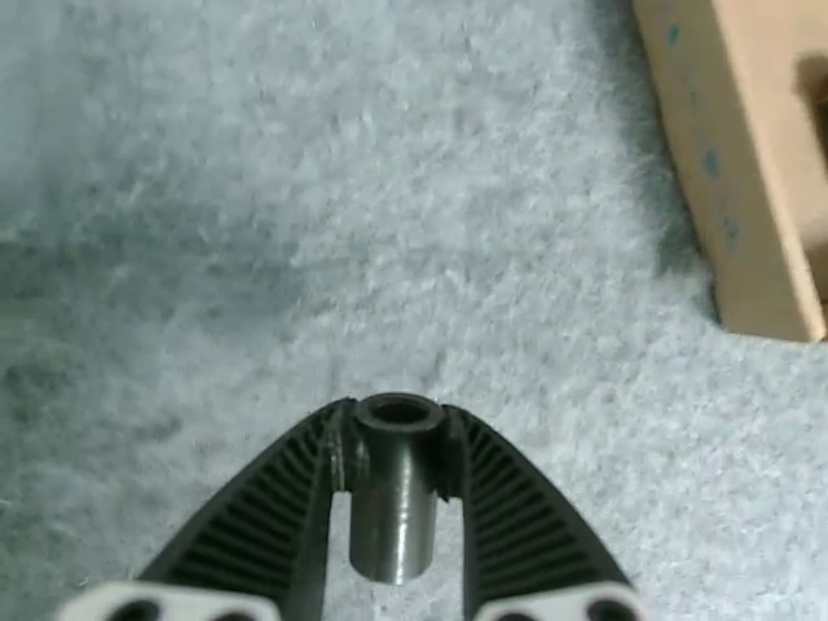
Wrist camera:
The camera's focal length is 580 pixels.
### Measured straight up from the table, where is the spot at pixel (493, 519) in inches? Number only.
5

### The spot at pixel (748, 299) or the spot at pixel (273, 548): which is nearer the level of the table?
spot at pixel (748, 299)

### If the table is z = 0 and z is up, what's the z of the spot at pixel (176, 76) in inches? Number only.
0

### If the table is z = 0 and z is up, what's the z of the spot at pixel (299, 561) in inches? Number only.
5

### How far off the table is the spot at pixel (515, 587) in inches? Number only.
5

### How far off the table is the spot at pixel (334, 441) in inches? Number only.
4

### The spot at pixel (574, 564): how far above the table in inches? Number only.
5

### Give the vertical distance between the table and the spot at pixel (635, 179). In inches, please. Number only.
0

